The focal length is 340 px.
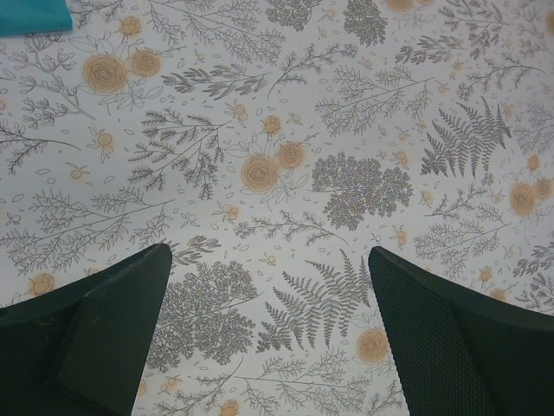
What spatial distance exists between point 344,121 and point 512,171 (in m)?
0.253

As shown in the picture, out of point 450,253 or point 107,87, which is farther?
point 450,253

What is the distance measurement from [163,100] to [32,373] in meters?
0.320

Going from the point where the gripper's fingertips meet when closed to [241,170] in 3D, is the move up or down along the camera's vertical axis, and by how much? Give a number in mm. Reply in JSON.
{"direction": "up", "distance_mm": 61}

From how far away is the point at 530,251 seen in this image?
457 millimetres

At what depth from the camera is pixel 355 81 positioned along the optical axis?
0.399 meters

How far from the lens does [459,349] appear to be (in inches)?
3.07

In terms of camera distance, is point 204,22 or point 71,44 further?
point 204,22

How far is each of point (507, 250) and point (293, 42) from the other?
38.4 cm

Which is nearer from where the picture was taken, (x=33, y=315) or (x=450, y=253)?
(x=33, y=315)

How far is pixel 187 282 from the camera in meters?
0.344

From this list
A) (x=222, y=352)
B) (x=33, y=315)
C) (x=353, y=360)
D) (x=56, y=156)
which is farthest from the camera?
(x=353, y=360)

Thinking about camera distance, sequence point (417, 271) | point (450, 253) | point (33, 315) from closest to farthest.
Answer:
1. point (33, 315)
2. point (417, 271)
3. point (450, 253)

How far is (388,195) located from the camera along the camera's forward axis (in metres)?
0.405

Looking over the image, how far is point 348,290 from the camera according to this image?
0.387 m

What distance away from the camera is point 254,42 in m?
0.371

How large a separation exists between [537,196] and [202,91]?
1.527ft

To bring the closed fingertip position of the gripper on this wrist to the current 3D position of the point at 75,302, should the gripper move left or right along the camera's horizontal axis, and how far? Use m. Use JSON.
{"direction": "left", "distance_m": 0.047}

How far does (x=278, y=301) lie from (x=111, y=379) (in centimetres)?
27.8

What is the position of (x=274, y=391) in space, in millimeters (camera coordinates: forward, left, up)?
(362, -5, -193)

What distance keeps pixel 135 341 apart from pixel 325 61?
36.8 centimetres

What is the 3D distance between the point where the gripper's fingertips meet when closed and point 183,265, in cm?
21.5

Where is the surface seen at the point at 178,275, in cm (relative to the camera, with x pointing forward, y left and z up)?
(34.2, 9.2, -6.4)

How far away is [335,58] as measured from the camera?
39.4cm

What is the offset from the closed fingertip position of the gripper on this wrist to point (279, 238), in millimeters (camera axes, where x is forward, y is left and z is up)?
(220, -11, -12)

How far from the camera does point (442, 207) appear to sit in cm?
42.4

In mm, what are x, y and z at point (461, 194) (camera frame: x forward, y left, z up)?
(432, -246, 21)
